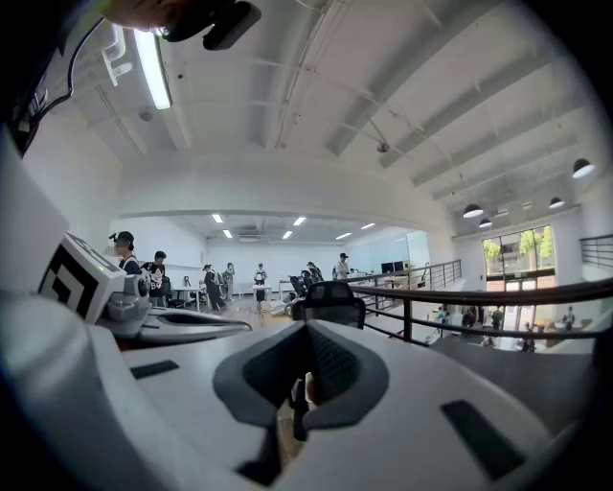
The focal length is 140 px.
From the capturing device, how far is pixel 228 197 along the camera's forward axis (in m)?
1.920

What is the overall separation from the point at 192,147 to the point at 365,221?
358.8 centimetres

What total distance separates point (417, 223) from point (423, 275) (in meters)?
1.550

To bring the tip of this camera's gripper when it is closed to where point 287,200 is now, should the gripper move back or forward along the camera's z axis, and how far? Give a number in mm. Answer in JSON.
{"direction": "forward", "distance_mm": 2144}

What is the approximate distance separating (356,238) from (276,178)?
3.888 meters

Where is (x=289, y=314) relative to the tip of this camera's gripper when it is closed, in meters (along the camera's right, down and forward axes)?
(-0.175, 0.632, 1.295)

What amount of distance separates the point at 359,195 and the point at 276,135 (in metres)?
1.951

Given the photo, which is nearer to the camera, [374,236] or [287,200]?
[287,200]

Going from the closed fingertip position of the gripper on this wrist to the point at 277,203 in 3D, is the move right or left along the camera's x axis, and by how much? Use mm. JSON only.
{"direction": "left", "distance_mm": 466}

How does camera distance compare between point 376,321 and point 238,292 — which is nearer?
point 376,321

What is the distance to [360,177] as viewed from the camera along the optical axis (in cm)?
292.4

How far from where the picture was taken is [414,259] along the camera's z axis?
429.0 centimetres

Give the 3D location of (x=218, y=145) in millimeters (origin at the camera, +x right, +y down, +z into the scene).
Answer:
(-1558, -1799, 1990)

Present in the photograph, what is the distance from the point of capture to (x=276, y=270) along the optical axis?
4.975 m

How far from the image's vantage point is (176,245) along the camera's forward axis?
3.521 meters

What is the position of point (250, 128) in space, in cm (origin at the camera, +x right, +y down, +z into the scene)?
(-92.5, -192.5, 186.6)

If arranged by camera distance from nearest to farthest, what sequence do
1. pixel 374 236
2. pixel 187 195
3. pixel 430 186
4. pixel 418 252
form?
pixel 187 195
pixel 430 186
pixel 418 252
pixel 374 236

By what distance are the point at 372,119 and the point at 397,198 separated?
7.088ft

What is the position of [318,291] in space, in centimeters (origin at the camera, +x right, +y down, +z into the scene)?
(7.7, 30.3, 97.7)

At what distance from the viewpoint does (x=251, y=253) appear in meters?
4.957

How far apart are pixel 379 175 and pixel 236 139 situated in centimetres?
325.3

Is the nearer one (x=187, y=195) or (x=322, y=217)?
(x=187, y=195)

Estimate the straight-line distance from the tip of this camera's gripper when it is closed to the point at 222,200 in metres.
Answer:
2.286

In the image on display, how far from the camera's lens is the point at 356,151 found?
2.651 m

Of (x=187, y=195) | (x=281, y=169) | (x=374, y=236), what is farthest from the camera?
(x=374, y=236)

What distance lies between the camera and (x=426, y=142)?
2.152 meters

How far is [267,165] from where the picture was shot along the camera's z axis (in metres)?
2.209
